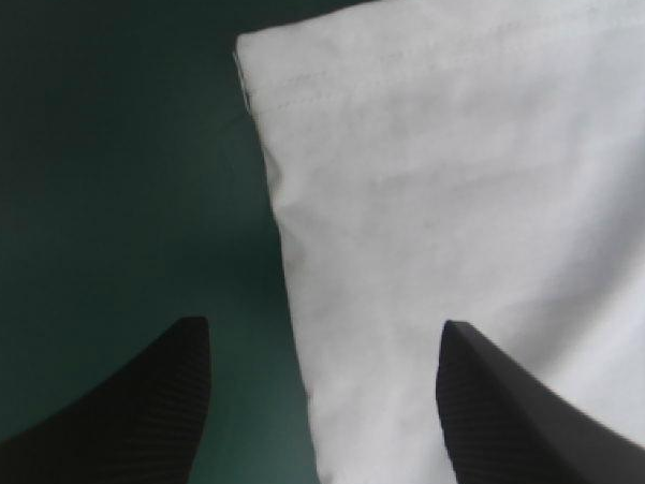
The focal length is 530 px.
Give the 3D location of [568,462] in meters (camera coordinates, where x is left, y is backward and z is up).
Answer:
(-0.031, -0.070, -0.028)

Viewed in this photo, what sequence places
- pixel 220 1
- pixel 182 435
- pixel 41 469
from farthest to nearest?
pixel 220 1
pixel 182 435
pixel 41 469

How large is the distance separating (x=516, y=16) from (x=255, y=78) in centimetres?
7.7

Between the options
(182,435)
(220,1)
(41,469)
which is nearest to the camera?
(41,469)

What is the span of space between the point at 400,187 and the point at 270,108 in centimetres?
4.5

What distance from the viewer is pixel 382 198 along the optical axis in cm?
16.1

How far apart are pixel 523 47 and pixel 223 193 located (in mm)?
97

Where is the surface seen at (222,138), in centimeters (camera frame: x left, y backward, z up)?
(2.9, -15.3, 3.0)

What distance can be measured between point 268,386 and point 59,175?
0.090 metres

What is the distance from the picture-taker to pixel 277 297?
164mm

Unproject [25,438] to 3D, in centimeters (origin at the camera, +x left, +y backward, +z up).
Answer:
(4.0, -7.3, -2.7)

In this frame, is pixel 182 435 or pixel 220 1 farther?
pixel 220 1

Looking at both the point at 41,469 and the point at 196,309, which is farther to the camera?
the point at 196,309

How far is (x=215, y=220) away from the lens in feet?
0.520

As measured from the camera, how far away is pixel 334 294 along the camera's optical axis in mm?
168

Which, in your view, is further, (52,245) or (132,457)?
(52,245)

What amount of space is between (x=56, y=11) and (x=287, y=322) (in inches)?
4.38

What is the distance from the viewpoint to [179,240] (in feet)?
0.525

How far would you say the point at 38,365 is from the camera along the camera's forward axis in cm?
16.9

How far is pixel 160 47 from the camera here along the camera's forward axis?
147mm

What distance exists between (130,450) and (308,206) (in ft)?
0.317

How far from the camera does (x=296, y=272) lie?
0.547 feet

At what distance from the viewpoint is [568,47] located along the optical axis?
0.507 ft
